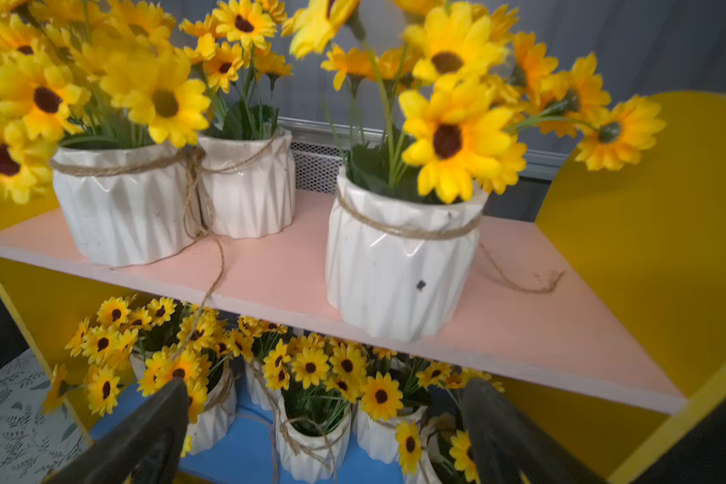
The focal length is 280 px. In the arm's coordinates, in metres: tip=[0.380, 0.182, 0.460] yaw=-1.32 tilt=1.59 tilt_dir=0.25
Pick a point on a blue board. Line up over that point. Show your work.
Blue board: pixel (237, 464)
Going straight down, the gripper lands at: (325, 474)
Error right in the picture ≈ -0.092 m
Error up in the picture ≈ 0.129 m
Picture right, in the arm's axes = (cos(yaw), sin(yaw)) = (cos(-1.32), sin(-1.32)) = (0.248, -0.969)
Picture up, in the arm's axes = (-sin(yaw), cos(yaw)) = (0.969, 0.248)
Move = error right × picture right + error up × picture up = -0.092 × (0.248, -0.969) + 0.129 × (0.969, 0.248) = (0.102, 0.121) m
New position = tip + move = (0.380, 0.182) + (0.102, 0.121) = (0.482, 0.303) m
Length of the move = √(0.102² + 0.121²) = 0.158 m
Lined up before moving (within 0.02 m)? 0.158 ≥ 0.02, so no
